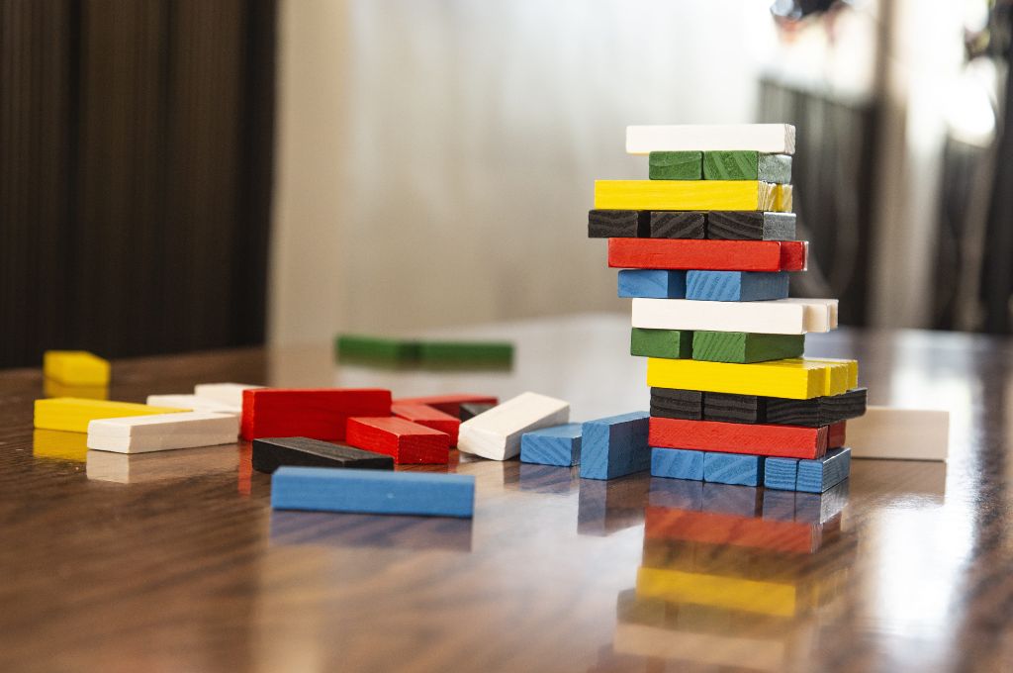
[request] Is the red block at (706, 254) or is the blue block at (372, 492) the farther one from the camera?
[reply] The red block.
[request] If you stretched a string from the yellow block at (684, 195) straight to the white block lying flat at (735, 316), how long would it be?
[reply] About 5.5 cm.
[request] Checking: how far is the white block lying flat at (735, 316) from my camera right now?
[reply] About 78.7 cm.
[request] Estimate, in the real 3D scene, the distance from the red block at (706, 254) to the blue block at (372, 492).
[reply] About 19.2 cm.
